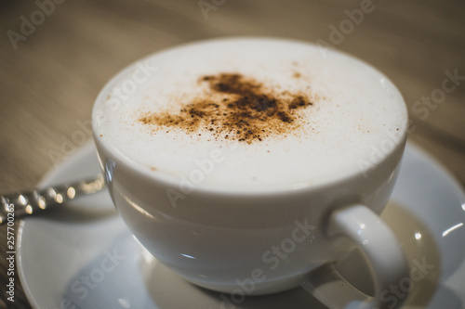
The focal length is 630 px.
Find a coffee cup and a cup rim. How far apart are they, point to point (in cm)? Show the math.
Coffee cup: at (257, 165), depth ≈ 18.9 cm
Cup rim: at (234, 189), depth ≈ 17.9 cm
Gap in the image plane ≈ 0.9 cm
Depth gap = 18.9 − 17.9 = 1.0 cm
Distance = √(gap in the image plane² + depth gap²) = √(0.9² + 1.0²) = 1.3 cm
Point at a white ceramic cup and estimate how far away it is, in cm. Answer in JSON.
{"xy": [263, 229], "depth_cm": 18.4}
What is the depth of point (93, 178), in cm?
26.7
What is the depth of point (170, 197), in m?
0.185
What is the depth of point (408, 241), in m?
0.234
